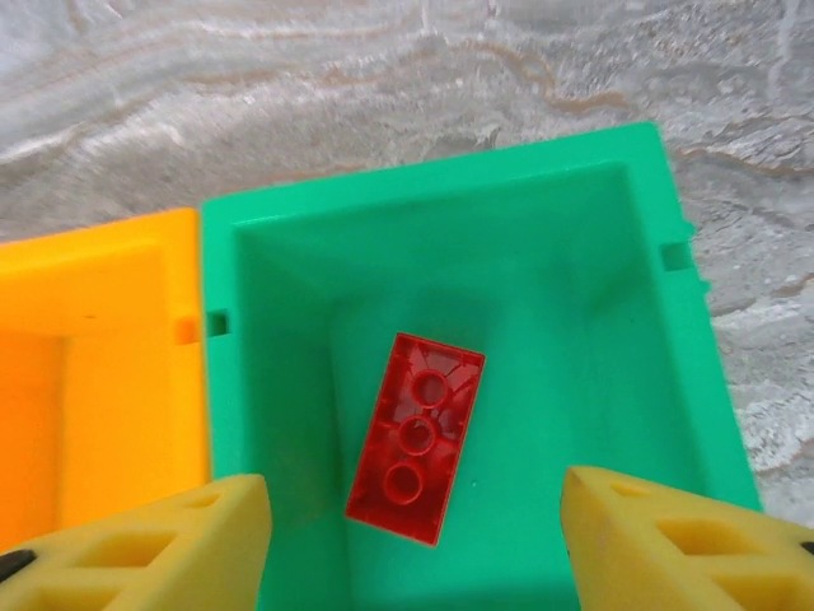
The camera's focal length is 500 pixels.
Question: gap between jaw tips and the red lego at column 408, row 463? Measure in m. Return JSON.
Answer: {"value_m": 0.071}

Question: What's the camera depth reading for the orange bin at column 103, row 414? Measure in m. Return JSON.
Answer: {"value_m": 0.207}

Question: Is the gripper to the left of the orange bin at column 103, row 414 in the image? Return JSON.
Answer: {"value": false}

